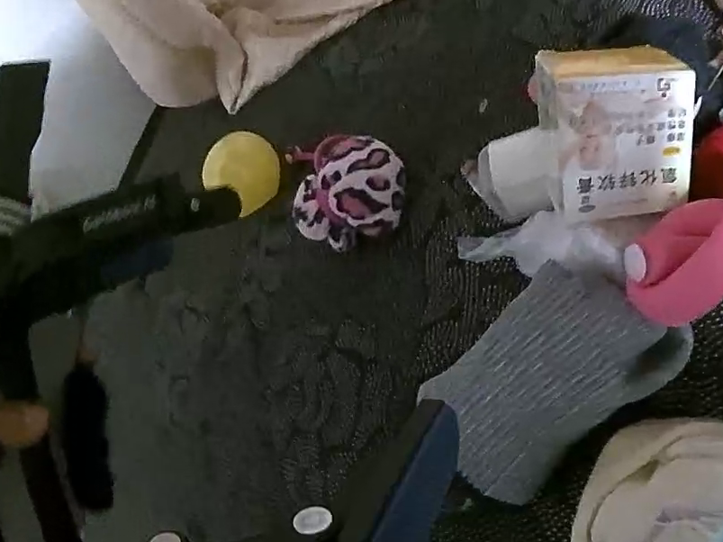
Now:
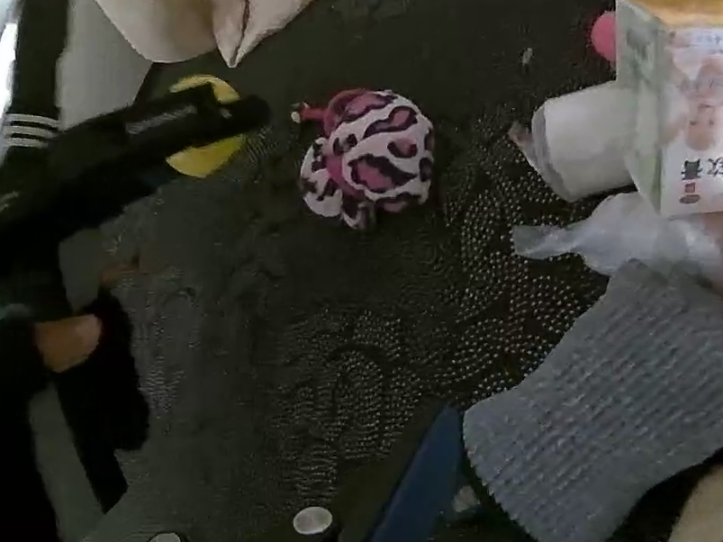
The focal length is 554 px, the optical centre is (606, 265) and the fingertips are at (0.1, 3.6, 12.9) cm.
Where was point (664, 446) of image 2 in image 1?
[569, 403]
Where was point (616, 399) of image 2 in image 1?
[530, 365]
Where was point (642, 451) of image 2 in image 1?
[550, 407]
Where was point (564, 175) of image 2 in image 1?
[506, 201]
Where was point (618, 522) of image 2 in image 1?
[540, 477]
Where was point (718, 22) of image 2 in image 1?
[598, 71]
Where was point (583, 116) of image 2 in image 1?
[522, 152]
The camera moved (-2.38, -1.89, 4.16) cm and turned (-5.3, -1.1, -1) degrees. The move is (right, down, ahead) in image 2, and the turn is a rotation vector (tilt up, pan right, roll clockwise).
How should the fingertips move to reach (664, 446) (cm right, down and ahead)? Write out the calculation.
Same point in image 1: (569, 403)
Lens distortion: small
Corrected for the turn = (569, 403) rotated by (5.3, 1.1, 1) degrees = (578, 349)
Disparity in y = 349 - 446 = -97 px
Pixels from centre = 349 - 265 = 84 px
Depth = (focal length × move down - pixels from centre × move ahead) / disparity = (554 × (-1.89) - 84 × 4.16) / (-97) = (-1047.06 - 349.44) / (-97) = -1396.5 / (-97) = 14.4 cm
Right of the camera ≈ 1.6 cm
Down from the camera ≈ 4.9 cm
Offset = (right, down, depth) - fingertips = (1.6, 4.9, 14.4) - (0.1, 3.6, 12.9) = (1.5, 1.3, 1.5) cm
Between the fingers? maybe
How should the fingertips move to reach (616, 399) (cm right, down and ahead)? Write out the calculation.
Same point in image 1: (530, 365)
Lens distortion: small
Corrected for the turn = (530, 365) rotated by (5.3, 1.1, 1) degrees = (540, 311)
Disparity in y = 311 - 399 = -88 px
Pixels from centre = 311 - 265 = 46 px
Depth = (focal length × move down - pixels from centre × move ahead) / disparity = (554 × (-1.89) - 46 × 4.16) / (-88) = (-1047.06 - 191.36) / (-88) = -1238.42 / (-88) = 14.1 cm
Right of the camera = (x - centre x) × depth / focal length = (616 - 606) × 14.1 / 554 = 0.3 cm
Down from the camera = (y - centre y) × depth / focal length = (399 - 265) × 14.1 / 554 = 3.4 cm
Offset = (right, down, depth) - fingertips = (0.3, 3.4, 14.1) - (0.1, 3.6, 12.9) = (0.2, -0.2, 1.2) cm
Between the fingers? maybe
